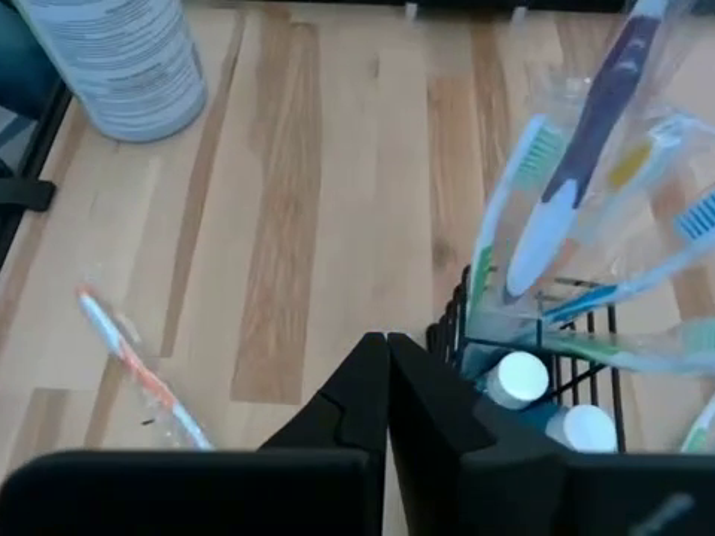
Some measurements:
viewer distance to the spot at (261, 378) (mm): 320
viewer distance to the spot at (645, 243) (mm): 377
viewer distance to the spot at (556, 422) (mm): 218
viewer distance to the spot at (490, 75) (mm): 454
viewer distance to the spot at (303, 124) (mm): 421
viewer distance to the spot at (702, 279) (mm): 363
